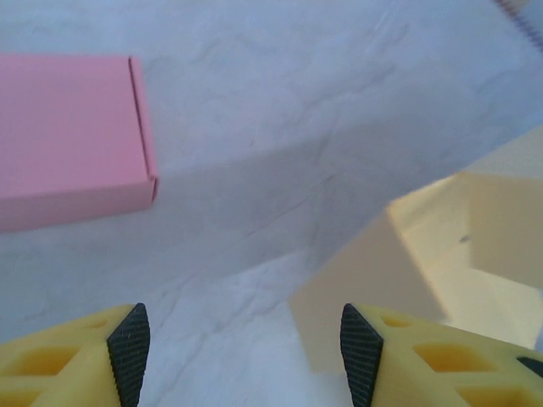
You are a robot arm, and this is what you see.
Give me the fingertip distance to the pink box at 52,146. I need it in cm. 17.4
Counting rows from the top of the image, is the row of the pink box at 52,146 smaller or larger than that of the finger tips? smaller
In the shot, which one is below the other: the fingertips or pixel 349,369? pixel 349,369
